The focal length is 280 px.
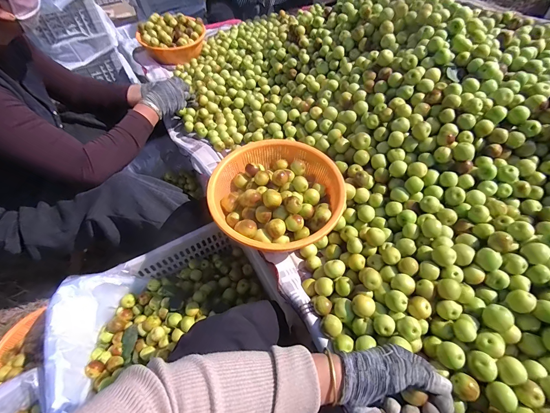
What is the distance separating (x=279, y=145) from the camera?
2.075ft

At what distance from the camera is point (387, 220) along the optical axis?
23.39 inches

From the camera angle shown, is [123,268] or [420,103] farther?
[123,268]

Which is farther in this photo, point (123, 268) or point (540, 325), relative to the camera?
point (123, 268)

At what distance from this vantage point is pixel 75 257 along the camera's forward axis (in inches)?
42.36

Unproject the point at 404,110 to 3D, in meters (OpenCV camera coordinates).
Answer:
(0.289, -0.214, 0.635)

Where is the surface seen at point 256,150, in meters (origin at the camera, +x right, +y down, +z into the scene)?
(-0.041, -0.124, 0.628)

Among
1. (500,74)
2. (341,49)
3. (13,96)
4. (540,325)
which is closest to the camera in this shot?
(540,325)

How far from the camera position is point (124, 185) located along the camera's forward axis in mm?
674

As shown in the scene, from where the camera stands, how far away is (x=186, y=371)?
0.295m

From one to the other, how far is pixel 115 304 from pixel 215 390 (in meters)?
0.582

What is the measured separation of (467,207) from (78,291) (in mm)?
870

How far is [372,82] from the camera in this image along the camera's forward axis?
715 millimetres

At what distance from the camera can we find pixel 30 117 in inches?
23.00

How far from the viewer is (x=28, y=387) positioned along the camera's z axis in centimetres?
61.2

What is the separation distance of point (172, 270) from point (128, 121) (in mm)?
412

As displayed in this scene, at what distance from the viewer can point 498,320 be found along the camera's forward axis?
1.401 ft

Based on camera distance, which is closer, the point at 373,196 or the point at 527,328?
the point at 527,328

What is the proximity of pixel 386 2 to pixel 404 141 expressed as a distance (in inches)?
20.63

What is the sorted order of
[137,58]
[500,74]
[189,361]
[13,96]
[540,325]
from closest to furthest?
1. [189,361]
2. [540,325]
3. [13,96]
4. [500,74]
5. [137,58]

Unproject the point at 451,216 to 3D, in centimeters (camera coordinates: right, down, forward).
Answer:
(33.4, 1.9, 53.9)

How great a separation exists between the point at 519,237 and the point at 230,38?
4.046 feet

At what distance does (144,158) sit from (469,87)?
103.1 cm
